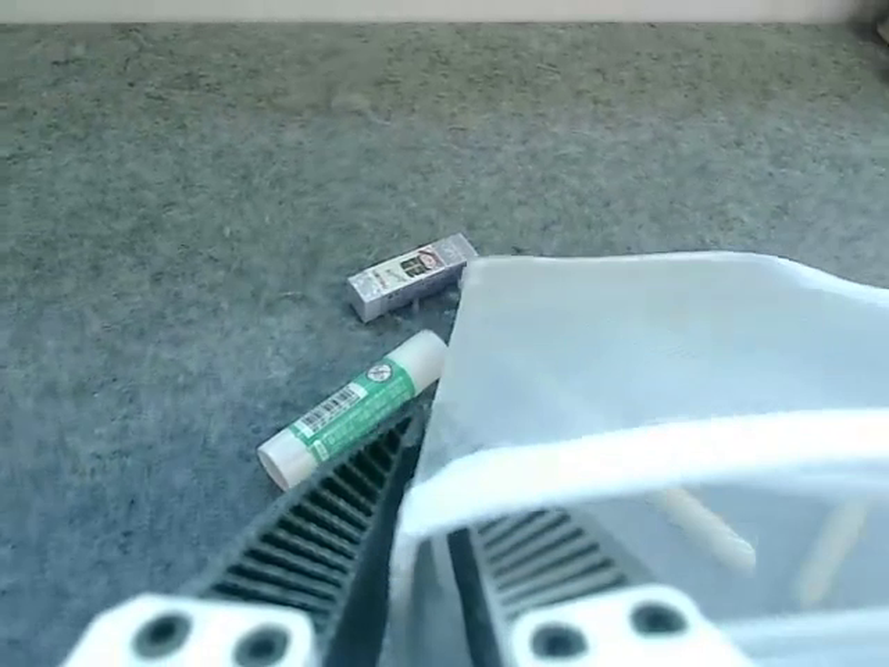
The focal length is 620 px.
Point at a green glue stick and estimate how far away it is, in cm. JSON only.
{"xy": [356, 407], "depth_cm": 23.0}
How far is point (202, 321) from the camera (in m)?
0.258
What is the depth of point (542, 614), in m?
0.074
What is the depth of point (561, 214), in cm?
33.5
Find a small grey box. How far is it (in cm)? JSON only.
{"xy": [413, 275], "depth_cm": 27.2}
